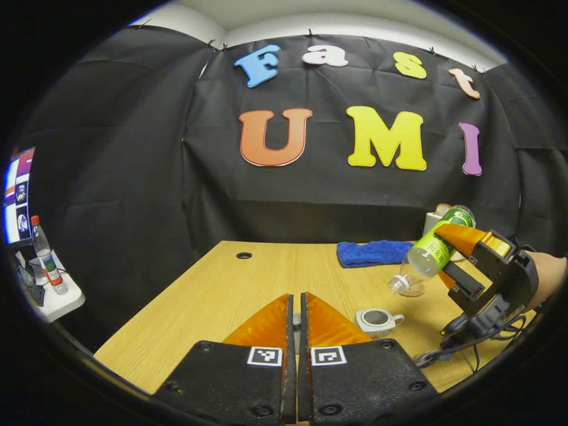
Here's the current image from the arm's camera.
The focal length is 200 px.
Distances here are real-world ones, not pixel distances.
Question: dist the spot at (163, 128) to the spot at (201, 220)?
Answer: 48.7 cm

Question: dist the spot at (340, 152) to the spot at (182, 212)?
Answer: 70.2 cm

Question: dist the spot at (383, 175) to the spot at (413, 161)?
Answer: 15.3 cm

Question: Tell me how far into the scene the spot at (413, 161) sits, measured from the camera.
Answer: 60.2 cm

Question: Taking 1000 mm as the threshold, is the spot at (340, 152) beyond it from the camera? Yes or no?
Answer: no

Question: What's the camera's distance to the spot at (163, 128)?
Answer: 60.7 cm

